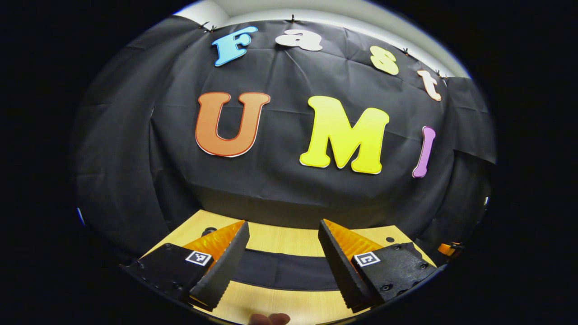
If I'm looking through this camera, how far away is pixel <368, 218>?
I'd say 60.0cm.
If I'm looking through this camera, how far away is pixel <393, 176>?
I'd say 55.0cm.
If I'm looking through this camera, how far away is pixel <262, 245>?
I'd say 53.5cm.
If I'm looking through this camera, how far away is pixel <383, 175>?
I'd say 54.5cm.
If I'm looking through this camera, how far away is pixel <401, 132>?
I'd say 50.3cm.
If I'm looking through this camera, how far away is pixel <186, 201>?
I'd say 55.7cm.
